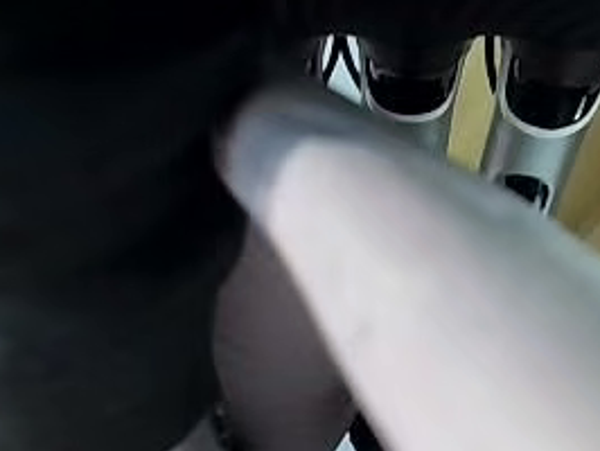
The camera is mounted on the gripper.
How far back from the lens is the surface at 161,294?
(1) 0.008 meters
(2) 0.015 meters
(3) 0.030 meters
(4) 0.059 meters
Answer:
(4) 0.059 meters
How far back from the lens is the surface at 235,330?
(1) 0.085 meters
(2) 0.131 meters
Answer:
(1) 0.085 meters
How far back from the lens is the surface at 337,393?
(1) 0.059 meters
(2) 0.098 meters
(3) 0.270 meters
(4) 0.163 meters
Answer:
(2) 0.098 meters
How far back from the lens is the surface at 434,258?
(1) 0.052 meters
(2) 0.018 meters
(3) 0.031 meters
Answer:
(1) 0.052 meters
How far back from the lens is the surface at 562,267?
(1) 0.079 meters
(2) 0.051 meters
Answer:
(2) 0.051 meters
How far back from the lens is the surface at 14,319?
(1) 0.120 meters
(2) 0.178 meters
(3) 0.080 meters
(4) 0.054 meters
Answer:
(4) 0.054 meters
